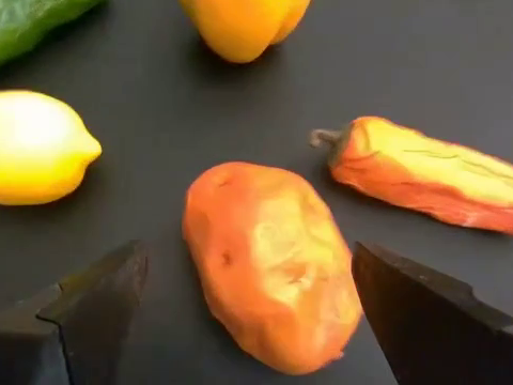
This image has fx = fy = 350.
1. If the picture were mirrored top-to-bottom, would the long orange pepper at [418, 171] then sit nearer the bottom edge than the yellow bell pepper at [243, 26]?
no
2. Putting the yellow lemon into the spot the long orange pepper at [418, 171] currently occupies means moving it which way in the image, right or left?
right
3. Looking from the bottom of the picture upward, is the yellow lemon seen earlier than the yellow bell pepper at [243, 26]?
yes
4. Does a push to the left in the image carry the long orange pepper at [418, 171] toward or away from the yellow bell pepper at [243, 26]?
toward
5. Which way must the camera pan, left or right, for the yellow lemon to leave the frame without ever passing the middle?
right
